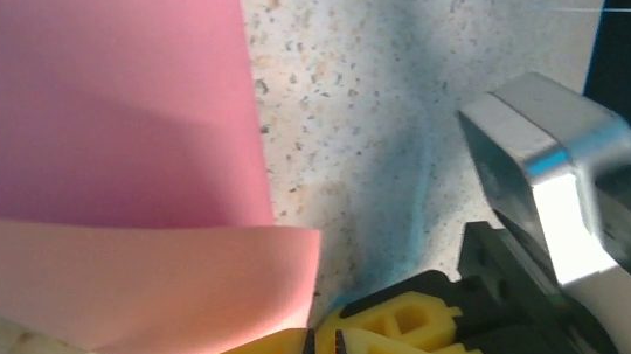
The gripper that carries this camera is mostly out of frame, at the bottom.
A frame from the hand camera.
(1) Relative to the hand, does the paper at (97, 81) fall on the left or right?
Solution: left
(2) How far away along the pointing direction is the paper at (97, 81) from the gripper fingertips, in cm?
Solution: 0.8
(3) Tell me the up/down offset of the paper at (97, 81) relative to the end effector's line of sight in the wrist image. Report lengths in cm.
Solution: up 5.3
